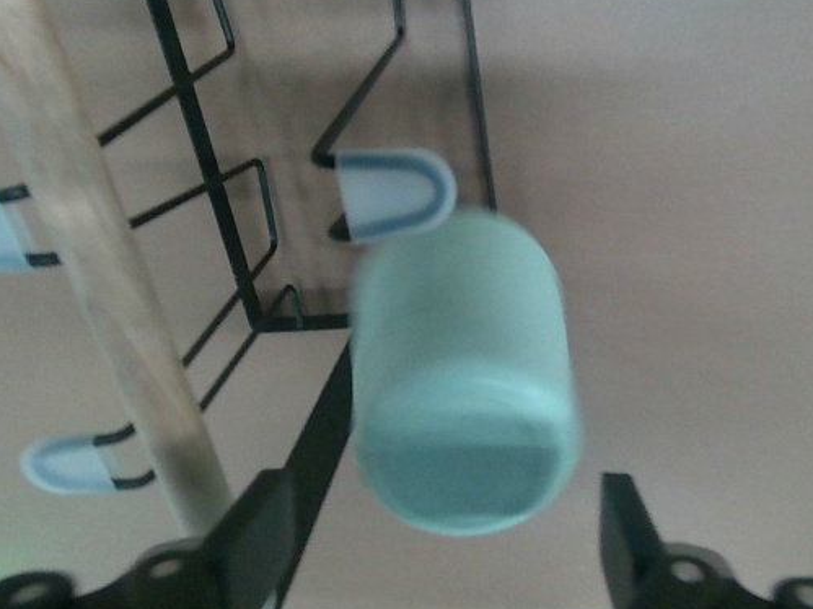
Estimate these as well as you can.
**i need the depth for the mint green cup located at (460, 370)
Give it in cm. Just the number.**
16.7

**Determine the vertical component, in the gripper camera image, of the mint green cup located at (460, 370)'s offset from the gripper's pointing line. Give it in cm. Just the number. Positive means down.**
-3.2

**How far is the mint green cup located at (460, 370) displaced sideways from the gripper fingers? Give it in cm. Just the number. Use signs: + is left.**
-0.2

